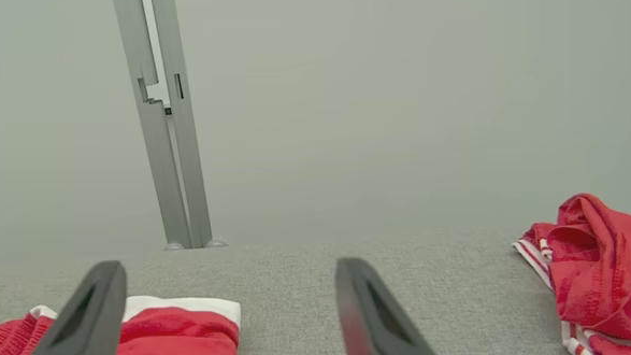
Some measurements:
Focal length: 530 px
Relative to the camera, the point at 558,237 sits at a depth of 42.1 cm.
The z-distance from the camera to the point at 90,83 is 74.2 cm.
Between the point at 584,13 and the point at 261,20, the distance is 40.2 cm.
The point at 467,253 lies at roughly 47.6 cm from the camera.
